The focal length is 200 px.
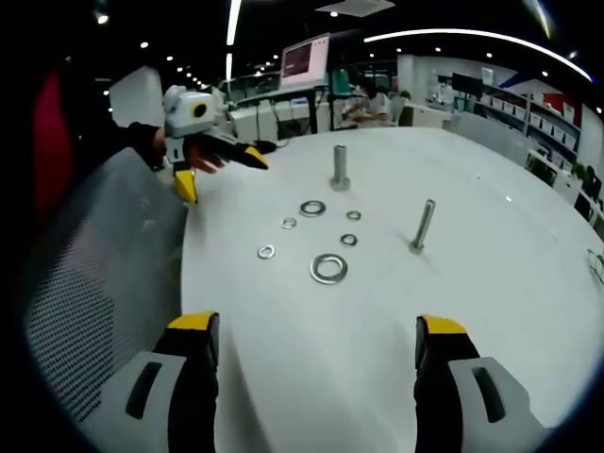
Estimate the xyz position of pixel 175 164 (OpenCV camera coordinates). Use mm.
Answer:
(-172, -85, 205)

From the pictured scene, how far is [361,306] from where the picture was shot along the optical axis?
0.496ft

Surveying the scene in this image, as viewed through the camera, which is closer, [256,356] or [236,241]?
[256,356]

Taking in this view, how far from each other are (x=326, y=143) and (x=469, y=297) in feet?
1.644

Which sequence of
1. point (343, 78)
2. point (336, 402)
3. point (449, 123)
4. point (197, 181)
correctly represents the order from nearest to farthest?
point (336, 402), point (197, 181), point (343, 78), point (449, 123)

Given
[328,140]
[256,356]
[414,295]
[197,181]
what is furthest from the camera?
[328,140]

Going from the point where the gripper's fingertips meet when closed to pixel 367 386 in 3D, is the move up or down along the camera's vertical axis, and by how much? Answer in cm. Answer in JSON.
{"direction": "down", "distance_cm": 4.2}

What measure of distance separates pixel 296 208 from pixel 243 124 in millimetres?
2141

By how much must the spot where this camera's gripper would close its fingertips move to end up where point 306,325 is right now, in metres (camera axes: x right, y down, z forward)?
(-0.006, 0.011, 0.017)

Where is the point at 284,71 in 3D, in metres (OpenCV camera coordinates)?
(-0.123, -0.795, 0.759)

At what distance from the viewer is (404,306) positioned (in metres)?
0.145

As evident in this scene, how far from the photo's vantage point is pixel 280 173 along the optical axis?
0.374 metres

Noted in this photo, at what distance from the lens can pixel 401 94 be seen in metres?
2.978

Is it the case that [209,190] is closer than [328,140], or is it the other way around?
[209,190]

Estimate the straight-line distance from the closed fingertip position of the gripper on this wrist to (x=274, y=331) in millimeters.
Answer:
38

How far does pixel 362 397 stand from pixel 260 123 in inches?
88.60

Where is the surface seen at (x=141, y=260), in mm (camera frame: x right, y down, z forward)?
(-179, 31, 156)

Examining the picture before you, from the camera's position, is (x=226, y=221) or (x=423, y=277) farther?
(x=226, y=221)

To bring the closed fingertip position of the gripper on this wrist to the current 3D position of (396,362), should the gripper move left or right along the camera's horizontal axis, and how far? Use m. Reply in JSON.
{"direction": "right", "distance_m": 0.058}

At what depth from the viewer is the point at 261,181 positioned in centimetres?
35.1

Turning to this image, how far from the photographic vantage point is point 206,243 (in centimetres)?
22.8

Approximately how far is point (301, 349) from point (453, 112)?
4233mm

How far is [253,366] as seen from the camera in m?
0.117

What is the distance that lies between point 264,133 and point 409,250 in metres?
2.156

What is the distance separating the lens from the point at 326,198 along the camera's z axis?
0.935ft

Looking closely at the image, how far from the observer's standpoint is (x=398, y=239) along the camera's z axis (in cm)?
20.8

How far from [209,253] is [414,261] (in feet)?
0.736
